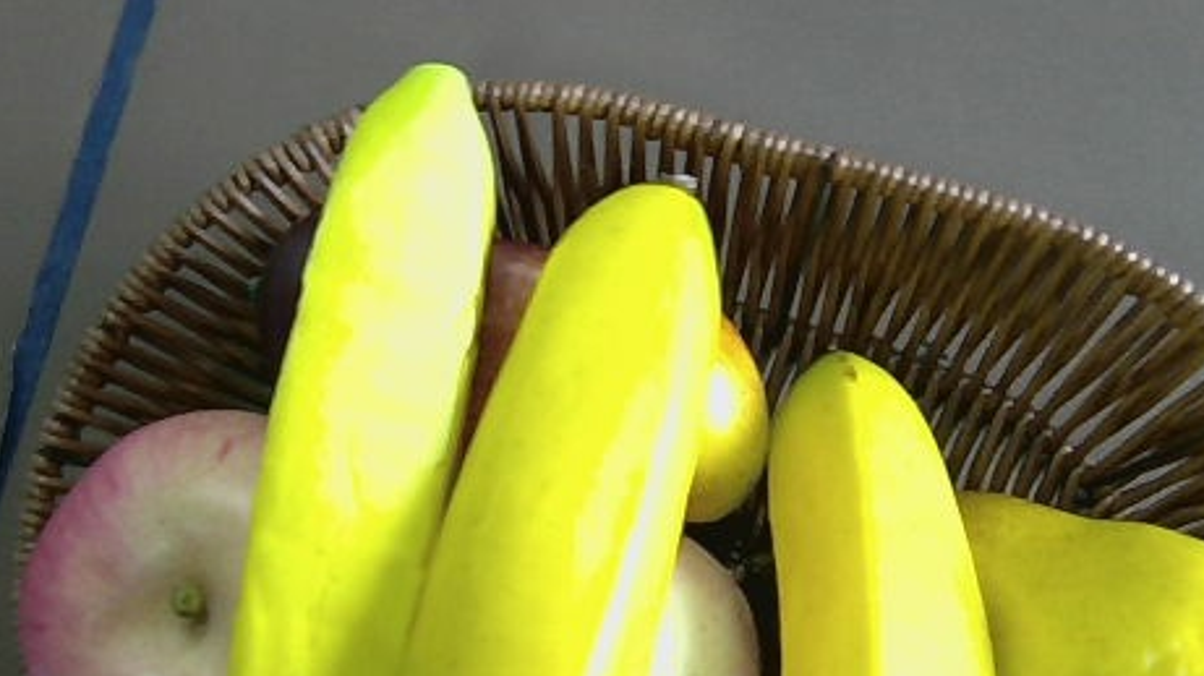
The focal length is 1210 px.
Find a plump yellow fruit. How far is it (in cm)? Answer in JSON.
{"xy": [526, 674], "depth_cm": 19.2}
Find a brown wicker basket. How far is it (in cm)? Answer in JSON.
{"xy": [1082, 384], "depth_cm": 27.9}
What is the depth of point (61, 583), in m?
0.240
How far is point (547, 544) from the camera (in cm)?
19.7
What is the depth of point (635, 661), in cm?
20.2
